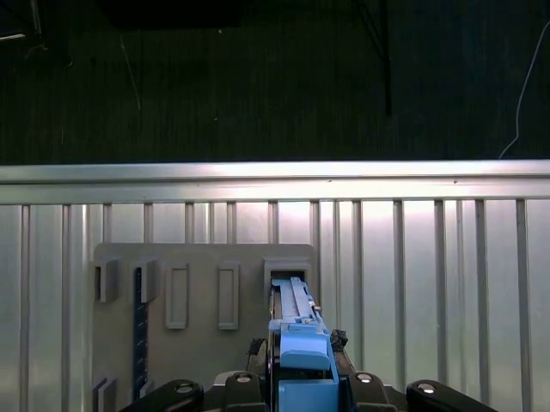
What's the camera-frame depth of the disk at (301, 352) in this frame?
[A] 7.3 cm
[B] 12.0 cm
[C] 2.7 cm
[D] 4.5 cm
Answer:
[B] 12.0 cm
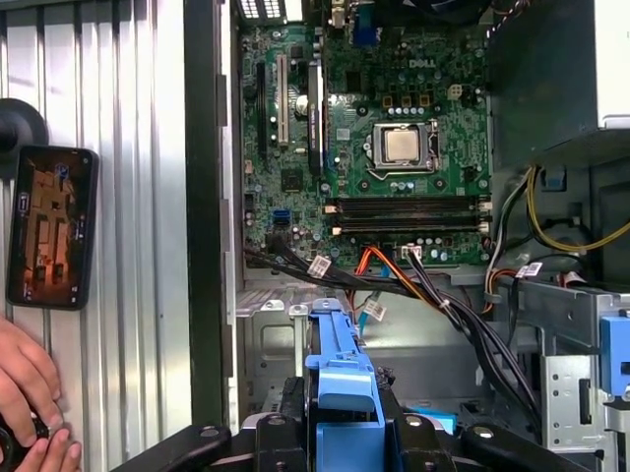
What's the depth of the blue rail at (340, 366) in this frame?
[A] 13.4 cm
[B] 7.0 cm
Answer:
[A] 13.4 cm
